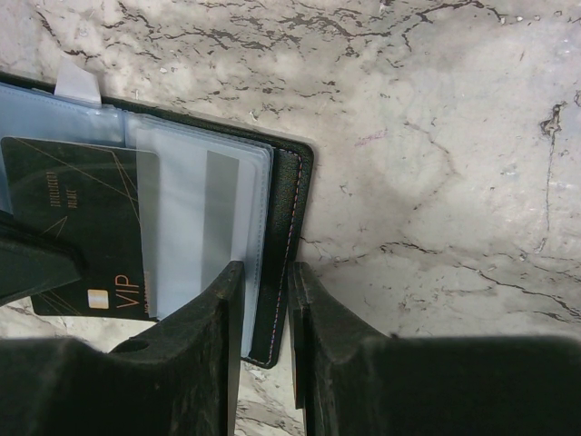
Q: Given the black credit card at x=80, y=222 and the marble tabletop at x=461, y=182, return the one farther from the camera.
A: the black credit card
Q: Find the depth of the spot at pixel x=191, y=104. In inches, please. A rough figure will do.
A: 6in
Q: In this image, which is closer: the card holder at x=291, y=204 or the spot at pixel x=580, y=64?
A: the spot at pixel x=580, y=64
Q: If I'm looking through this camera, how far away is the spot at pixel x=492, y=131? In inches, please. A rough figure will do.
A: 4in
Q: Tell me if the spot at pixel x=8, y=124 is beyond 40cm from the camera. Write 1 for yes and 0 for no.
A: 0
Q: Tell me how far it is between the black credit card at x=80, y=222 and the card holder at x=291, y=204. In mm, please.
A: 87mm
